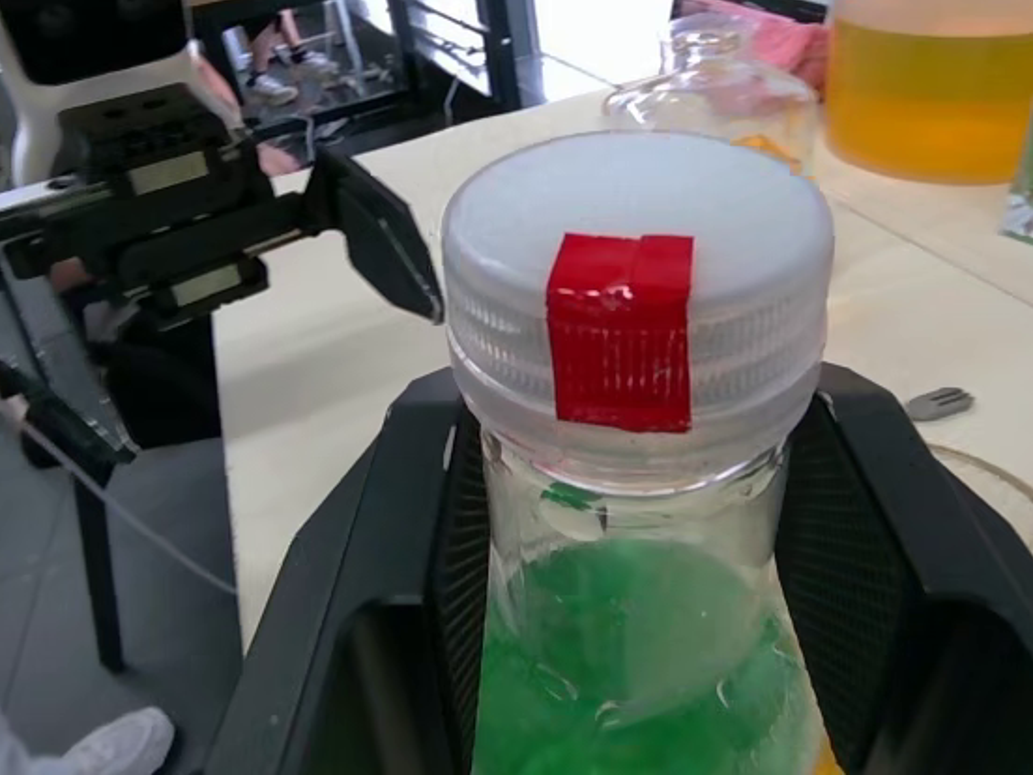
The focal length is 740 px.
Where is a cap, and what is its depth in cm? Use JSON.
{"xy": [639, 291], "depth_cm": 5.8}
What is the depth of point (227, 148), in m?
0.195
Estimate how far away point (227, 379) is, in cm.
39.6
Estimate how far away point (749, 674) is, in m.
0.092
